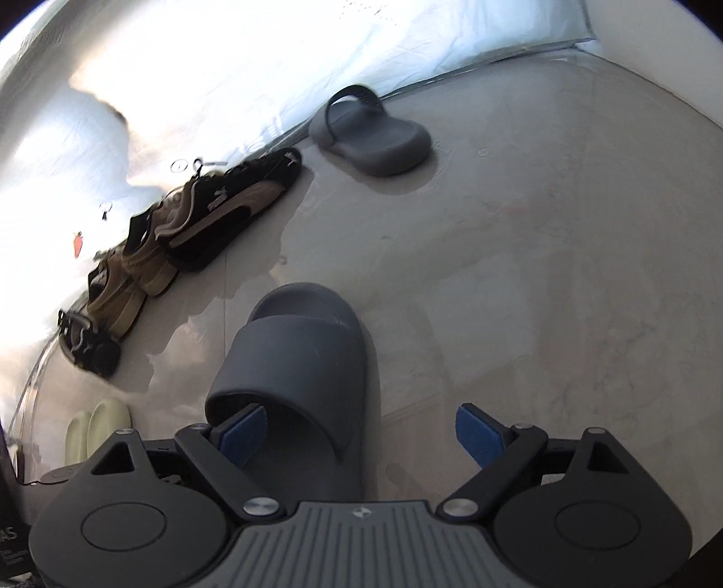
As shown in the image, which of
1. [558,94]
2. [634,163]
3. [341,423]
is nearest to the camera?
[341,423]

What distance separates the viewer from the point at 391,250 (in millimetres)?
312

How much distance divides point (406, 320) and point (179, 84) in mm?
494

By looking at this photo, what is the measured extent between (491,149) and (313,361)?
312 mm

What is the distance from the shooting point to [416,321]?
0.265 m

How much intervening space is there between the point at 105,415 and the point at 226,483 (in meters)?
0.399

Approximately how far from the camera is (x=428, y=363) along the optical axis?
0.799 ft

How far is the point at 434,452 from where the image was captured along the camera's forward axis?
211mm

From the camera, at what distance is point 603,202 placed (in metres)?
0.246

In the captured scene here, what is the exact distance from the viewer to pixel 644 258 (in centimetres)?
20.7

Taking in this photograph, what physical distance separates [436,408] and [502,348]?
0.063m

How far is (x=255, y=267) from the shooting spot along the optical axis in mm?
379

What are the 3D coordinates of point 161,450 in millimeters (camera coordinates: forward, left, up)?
(75, 54, -33)

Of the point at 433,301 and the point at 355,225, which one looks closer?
the point at 433,301

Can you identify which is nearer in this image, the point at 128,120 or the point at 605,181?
the point at 605,181

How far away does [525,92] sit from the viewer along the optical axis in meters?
0.373

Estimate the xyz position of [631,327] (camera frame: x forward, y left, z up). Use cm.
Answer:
(19.1, -19.6, -0.2)

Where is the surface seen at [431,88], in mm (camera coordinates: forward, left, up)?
(458, -114, 392)

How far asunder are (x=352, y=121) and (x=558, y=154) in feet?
0.876

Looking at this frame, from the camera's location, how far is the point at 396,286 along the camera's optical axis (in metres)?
0.288

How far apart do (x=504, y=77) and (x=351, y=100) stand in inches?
10.24

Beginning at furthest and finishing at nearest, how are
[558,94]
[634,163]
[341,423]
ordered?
[558,94] > [634,163] > [341,423]

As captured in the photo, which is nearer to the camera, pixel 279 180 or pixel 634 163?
pixel 634 163
